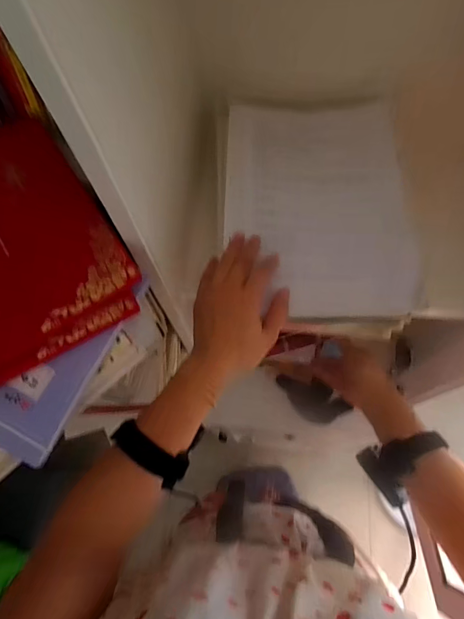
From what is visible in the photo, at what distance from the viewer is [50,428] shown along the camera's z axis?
299mm

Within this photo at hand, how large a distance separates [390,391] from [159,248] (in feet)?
1.075

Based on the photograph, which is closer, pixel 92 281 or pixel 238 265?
pixel 92 281

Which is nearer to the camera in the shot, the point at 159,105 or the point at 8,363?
the point at 8,363

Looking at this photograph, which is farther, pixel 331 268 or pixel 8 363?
pixel 331 268

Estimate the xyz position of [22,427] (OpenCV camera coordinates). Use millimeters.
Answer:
(-176, 99, 299)

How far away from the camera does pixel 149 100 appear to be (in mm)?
416

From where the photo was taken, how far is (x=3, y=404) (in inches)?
11.94

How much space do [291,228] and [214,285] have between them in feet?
0.391

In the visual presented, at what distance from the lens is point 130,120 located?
406mm

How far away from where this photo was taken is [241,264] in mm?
373

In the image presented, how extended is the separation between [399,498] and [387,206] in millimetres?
330

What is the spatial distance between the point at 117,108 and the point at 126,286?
0.725ft

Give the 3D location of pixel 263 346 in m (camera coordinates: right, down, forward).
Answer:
(0.030, 0.036, 0.347)

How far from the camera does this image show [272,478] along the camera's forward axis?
3.906 ft

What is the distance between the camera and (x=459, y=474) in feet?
1.131

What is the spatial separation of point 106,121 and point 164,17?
13.7cm

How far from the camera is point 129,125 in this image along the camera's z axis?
0.405 metres

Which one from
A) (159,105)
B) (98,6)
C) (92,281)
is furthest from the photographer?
(159,105)

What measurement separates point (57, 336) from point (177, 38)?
367mm

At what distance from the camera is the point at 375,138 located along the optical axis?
437mm

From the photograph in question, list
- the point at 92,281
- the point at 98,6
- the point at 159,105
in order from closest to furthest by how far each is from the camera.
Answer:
the point at 92,281 < the point at 98,6 < the point at 159,105

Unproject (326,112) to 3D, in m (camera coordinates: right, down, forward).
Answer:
(0.122, -0.254, 0.457)
